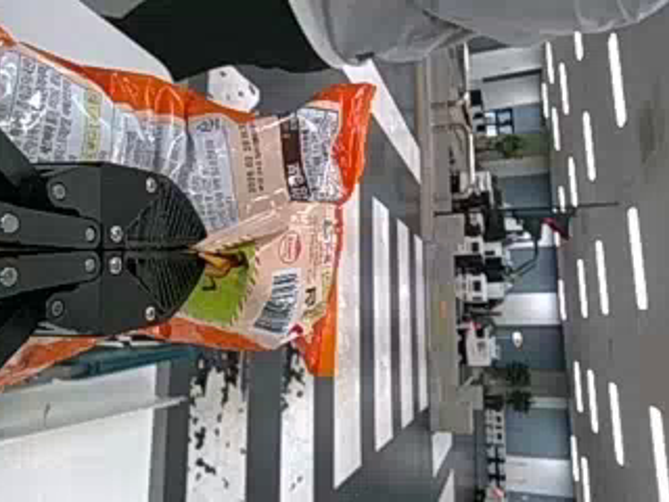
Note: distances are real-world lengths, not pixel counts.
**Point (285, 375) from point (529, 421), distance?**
approximately 13.28 m

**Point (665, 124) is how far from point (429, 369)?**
approximately 3.99 m

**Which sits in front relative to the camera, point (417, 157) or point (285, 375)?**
point (285, 375)

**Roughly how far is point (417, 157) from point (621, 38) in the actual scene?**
approximately 2.97 m

